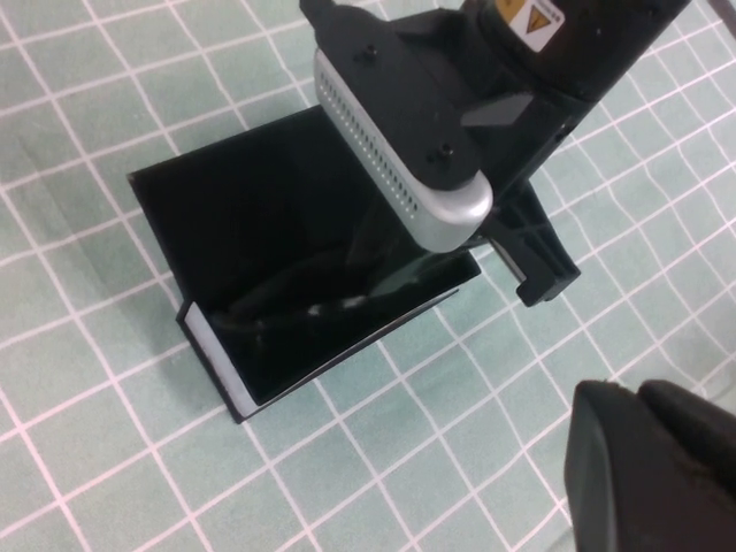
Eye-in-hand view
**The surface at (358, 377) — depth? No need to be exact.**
41 cm

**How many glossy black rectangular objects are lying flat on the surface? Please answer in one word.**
One

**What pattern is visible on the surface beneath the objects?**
A grid of pale lines

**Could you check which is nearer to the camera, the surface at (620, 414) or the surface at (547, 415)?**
The surface at (620, 414)

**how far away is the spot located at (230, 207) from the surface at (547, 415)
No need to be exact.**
24 cm

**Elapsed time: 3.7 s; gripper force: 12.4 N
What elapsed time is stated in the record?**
The stated elapsed time is 3.7 s.

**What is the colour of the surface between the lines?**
Pale green

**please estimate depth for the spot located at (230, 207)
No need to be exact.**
37 cm

